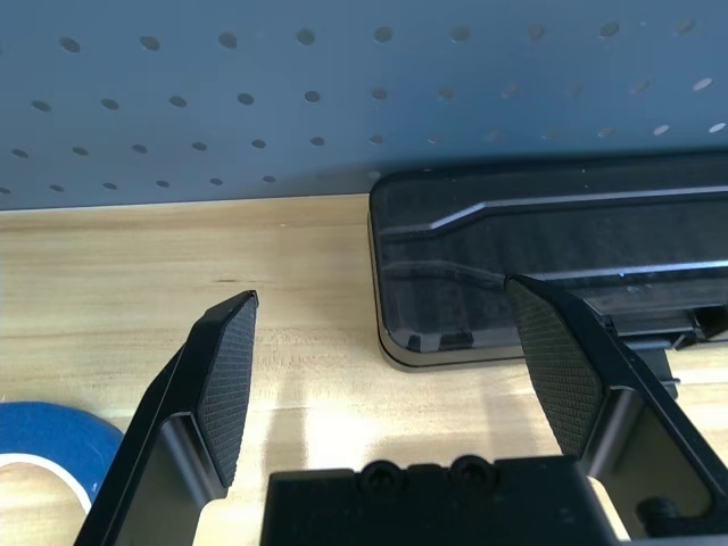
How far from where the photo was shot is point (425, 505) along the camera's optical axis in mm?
62

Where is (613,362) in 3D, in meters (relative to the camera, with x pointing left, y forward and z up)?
(-0.051, 0.088, -0.018)

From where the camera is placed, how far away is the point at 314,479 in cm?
6.6

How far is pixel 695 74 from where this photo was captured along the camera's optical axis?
219 millimetres

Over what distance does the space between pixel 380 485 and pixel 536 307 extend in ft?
0.22

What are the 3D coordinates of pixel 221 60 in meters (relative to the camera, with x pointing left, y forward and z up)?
(0.061, 0.197, 0.094)

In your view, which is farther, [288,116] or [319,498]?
[288,116]

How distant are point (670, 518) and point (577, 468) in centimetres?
1.5

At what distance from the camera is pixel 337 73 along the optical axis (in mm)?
207

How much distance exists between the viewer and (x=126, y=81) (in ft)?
0.67

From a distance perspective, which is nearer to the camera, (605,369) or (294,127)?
(605,369)

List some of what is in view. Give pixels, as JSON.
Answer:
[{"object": "glossy black case", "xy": [547, 261]}]

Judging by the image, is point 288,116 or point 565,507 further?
point 288,116

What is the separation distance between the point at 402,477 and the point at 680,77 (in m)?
0.25

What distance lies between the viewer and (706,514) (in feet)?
0.21

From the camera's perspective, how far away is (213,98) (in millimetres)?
215

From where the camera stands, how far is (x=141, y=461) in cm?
6.5
